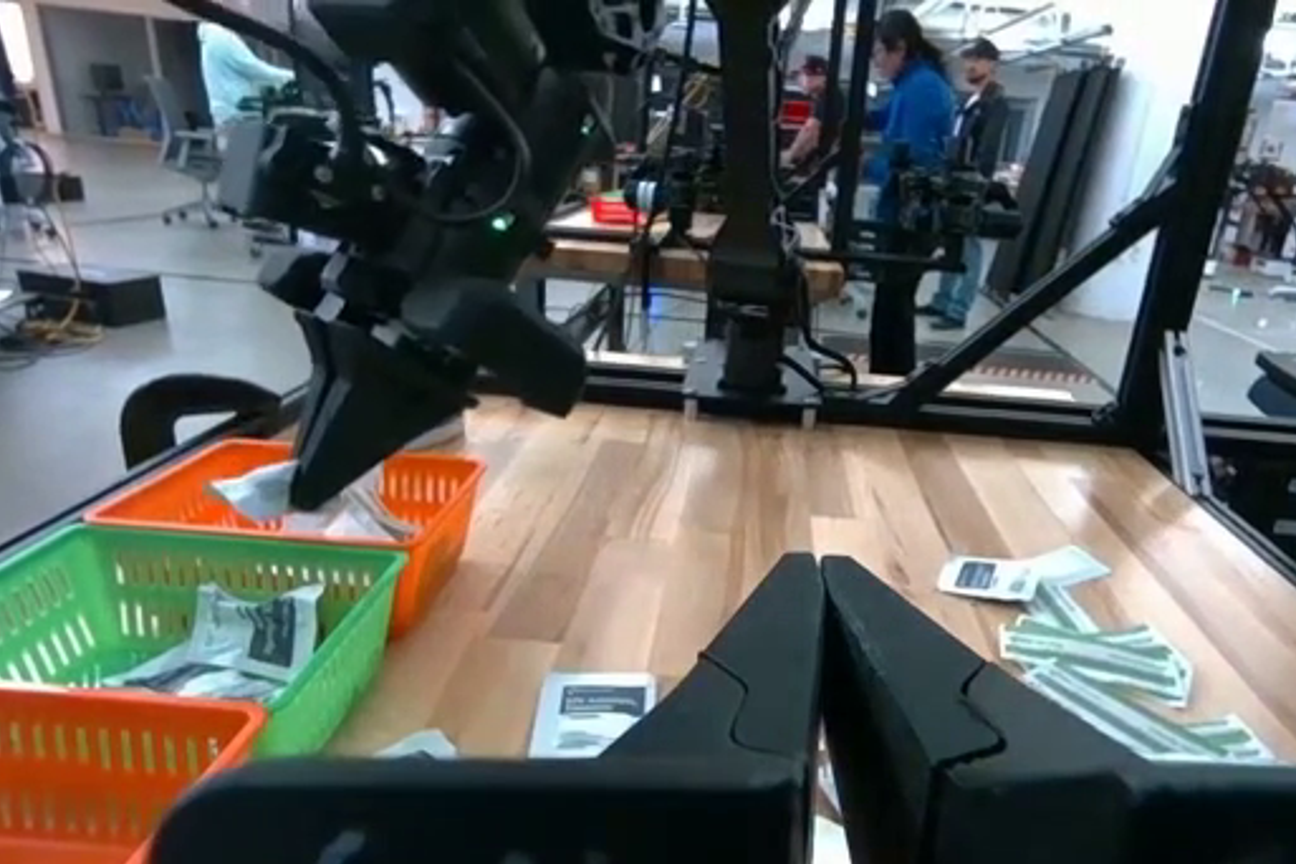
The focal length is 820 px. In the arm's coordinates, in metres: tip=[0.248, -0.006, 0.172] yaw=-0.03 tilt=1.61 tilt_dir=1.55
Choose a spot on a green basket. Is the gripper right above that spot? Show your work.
Green basket: pixel (77, 610)
Going straight down, the gripper lands: below the picture
Error right in the picture: about -0.305 m
Error up in the picture: about 0.225 m
Picture right, in the arm's axes = (cos(yaw), sin(yaw)) = (cos(-0.03), sin(-0.03)) = (1.000, -0.030)
Picture up, in the arm's axes = (-sin(yaw), cos(yaw)) = (0.030, 1.000)
Move = error right * picture right + error up * picture up = -0.305 * (1.000, -0.030) + 0.225 * (0.030, 1.000) = (-0.298, 0.234) m
Target = tip + move = (0.248, -0.006) + (-0.298, 0.234) = (-0.050, 0.228) m
Distance to move = sqrt((-0.298)^2 + 0.234^2) = 0.379 m
Lined up (within 0.02 m)? 0.379 >= 0.02, so no
